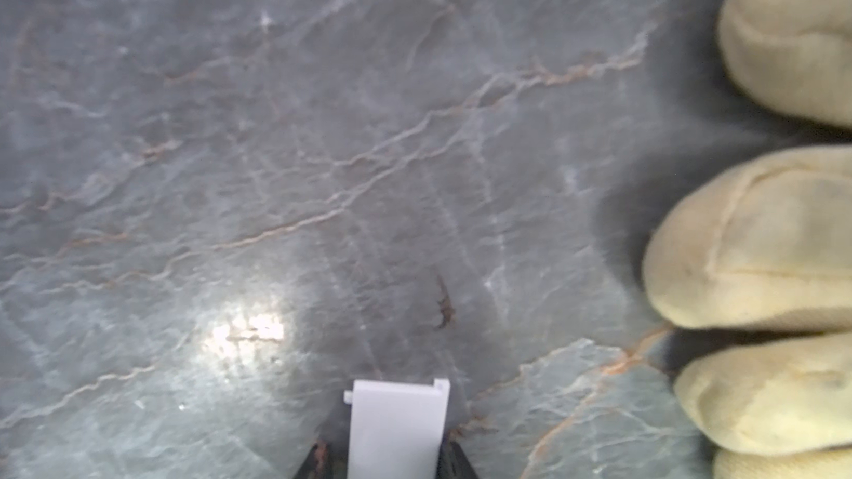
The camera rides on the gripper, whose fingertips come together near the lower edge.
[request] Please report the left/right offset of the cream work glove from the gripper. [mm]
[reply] right by 74 mm
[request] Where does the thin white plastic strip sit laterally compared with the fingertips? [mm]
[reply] right by 3 mm
